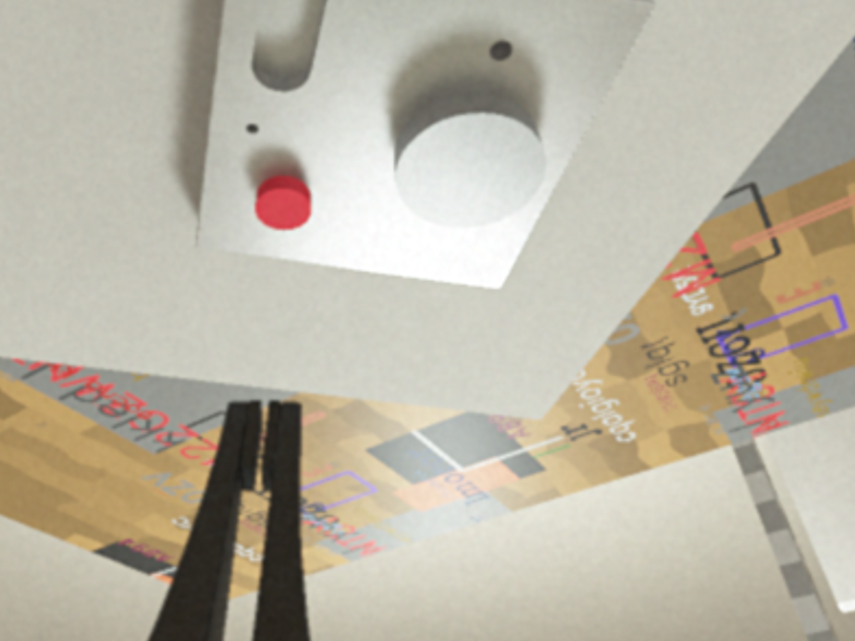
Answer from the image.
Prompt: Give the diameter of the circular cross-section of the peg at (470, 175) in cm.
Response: 4.8

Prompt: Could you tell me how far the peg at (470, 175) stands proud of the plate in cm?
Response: 1.1

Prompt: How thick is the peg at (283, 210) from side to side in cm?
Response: 1.9

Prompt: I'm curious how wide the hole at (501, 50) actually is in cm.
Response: 0.7

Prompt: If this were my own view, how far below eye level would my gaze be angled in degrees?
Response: 38

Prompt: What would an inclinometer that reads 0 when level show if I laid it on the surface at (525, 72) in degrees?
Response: 0

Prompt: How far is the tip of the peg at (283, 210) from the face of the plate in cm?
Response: 0.7

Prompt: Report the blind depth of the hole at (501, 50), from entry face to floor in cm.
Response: 0.6

